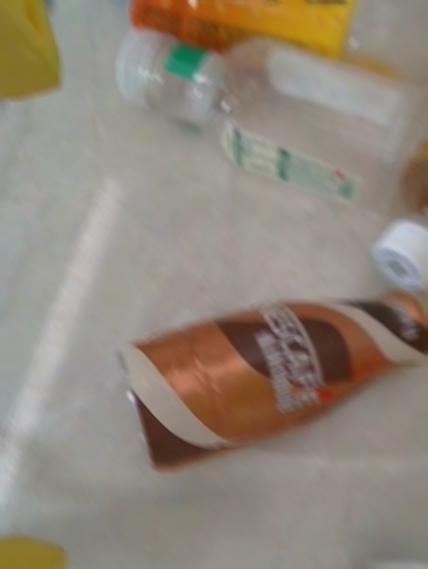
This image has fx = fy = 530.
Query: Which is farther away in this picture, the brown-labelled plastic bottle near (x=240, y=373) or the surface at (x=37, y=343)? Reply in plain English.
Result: The surface at (x=37, y=343), by depth.
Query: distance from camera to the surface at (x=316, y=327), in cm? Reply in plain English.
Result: The camera is 21.7 cm from the surface at (x=316, y=327).
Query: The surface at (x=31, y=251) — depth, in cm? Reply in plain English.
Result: 29.7 cm from the camera.
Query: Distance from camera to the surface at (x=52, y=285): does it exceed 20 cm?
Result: Yep.
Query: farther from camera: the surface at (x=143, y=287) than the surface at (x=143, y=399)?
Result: Yep.
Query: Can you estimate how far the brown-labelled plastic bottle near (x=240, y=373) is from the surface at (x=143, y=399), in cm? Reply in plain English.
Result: Roughly 3.8 cm in a straight line.
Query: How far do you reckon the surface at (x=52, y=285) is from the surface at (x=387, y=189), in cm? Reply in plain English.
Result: It's about 19.0 cm.
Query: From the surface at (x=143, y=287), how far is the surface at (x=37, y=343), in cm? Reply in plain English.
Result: Approximately 6.2 cm.
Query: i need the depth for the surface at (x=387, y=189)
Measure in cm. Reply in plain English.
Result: The camera is 28.5 cm from the surface at (x=387, y=189).
